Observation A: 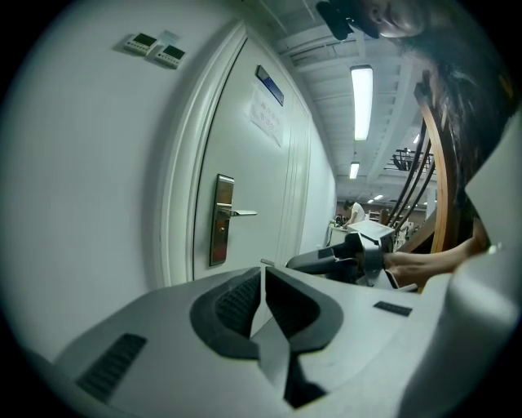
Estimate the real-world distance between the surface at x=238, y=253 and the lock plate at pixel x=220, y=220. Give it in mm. Just about 188 millimeters.
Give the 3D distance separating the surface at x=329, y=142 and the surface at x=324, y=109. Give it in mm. The distance is about 963 millimeters.
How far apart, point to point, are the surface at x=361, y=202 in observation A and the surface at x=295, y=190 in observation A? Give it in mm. My estimate is 4611 millimeters.
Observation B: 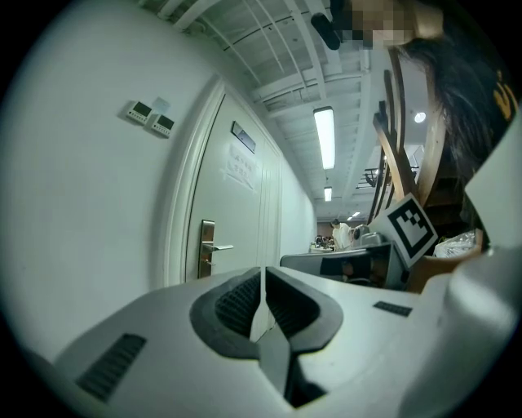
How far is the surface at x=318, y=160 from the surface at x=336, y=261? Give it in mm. ~2587 millimeters
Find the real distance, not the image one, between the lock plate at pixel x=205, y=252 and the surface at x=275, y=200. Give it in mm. Around 867 millimeters, point to point.
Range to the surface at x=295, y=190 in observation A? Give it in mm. 920 millimeters, roughly.
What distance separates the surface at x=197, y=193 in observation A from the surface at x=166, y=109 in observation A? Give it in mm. Estimated: 257 millimeters.
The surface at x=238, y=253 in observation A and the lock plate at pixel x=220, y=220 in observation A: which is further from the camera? The surface at x=238, y=253 in observation A, it's more distant.
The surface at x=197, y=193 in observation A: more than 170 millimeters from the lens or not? yes
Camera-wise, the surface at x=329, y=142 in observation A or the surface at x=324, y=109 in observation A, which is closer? The surface at x=324, y=109 in observation A sits closer.
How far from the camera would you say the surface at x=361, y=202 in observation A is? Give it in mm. The camera is 3901 millimeters from the surface at x=361, y=202 in observation A.
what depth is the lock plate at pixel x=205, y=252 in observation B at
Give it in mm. Roughly 519 millimeters.
